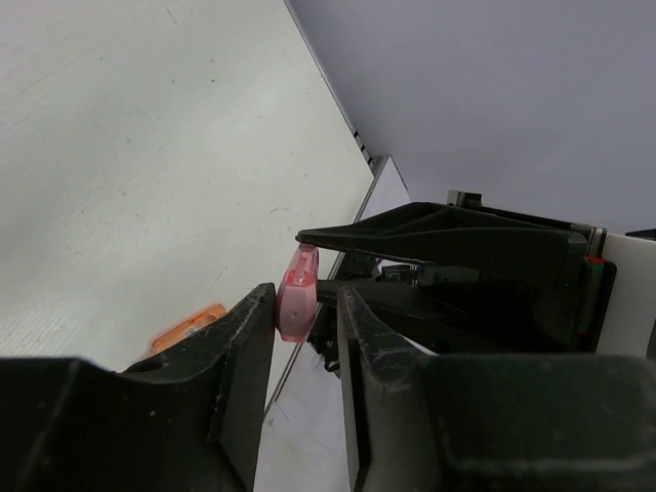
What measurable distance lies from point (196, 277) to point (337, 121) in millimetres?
353

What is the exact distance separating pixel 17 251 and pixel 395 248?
271mm

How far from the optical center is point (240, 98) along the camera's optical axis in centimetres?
46.4

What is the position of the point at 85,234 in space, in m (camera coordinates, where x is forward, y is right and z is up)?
(0.323, -0.190, 0.013)

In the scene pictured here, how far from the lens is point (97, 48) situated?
0.336 meters

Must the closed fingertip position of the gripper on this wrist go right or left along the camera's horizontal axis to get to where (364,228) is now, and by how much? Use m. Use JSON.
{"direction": "right", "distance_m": 0.028}

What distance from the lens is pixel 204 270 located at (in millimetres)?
416

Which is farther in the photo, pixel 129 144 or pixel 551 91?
pixel 551 91

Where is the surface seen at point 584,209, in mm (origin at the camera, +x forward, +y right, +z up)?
(686, 456, 69)

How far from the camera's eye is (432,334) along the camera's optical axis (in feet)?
0.597

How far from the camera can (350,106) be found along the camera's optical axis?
2.261 feet

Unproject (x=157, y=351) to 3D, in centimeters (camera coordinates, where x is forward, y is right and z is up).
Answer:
(36.0, -14.6, -9.1)

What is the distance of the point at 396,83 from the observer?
0.631 meters

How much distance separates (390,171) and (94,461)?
0.749 m

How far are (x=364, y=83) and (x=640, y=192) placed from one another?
46.6cm

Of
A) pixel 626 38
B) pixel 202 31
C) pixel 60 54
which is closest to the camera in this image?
pixel 60 54

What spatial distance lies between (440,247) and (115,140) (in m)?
0.301

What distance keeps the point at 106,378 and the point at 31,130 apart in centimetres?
33.5

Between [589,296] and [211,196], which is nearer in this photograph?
[589,296]

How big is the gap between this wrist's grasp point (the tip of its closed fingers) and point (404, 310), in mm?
60

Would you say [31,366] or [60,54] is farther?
[60,54]

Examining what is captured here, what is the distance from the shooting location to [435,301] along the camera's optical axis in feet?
0.677

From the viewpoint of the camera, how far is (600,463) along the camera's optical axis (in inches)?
1.15

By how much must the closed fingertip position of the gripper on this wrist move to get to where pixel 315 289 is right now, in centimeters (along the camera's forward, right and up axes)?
(-0.5, 0.4, 0.3)

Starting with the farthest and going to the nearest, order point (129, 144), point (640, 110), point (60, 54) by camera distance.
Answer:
point (640, 110), point (129, 144), point (60, 54)

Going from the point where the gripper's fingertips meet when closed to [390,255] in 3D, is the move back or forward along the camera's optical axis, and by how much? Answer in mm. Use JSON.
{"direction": "forward", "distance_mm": 36}

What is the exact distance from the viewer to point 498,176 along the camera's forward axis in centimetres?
69.5
